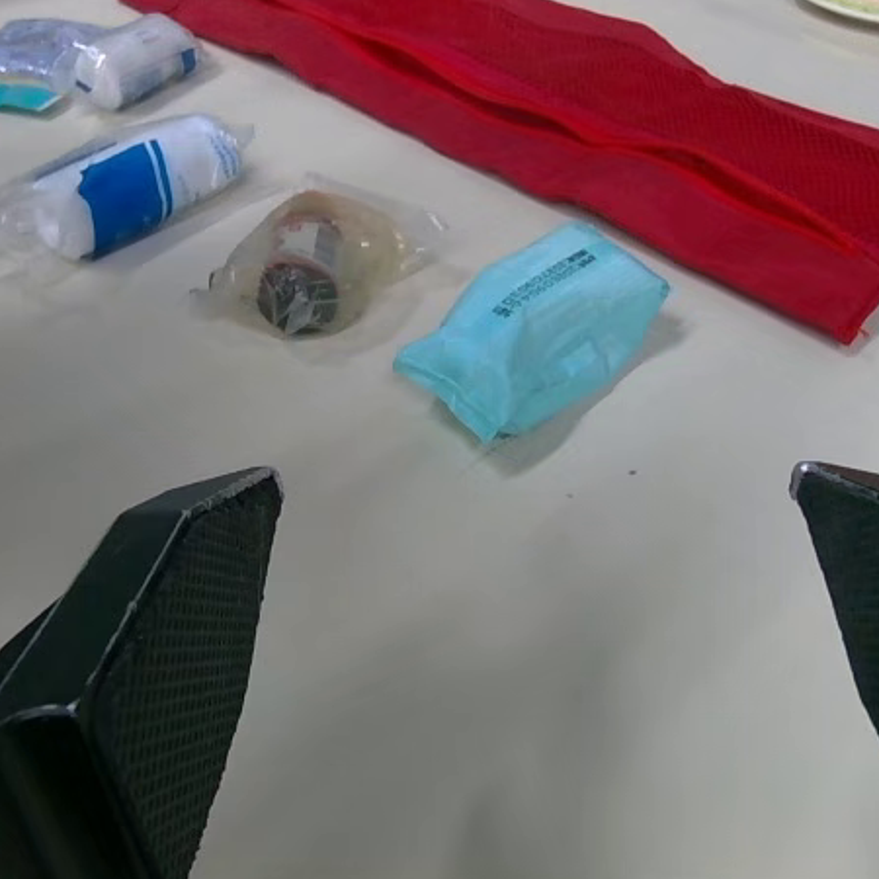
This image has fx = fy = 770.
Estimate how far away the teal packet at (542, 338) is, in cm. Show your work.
Real size ≈ 4.9 cm
Edges: (480, 273), (594, 391)
Size in pixels = √((594 − 480)² + (391 − 273)²) = 164 px
Distance = focal length × real size / size in pixels = 770 × 4.9 / 164 = 23.0 cm
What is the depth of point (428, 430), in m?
0.225
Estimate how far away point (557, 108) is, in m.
0.367
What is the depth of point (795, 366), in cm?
25.4
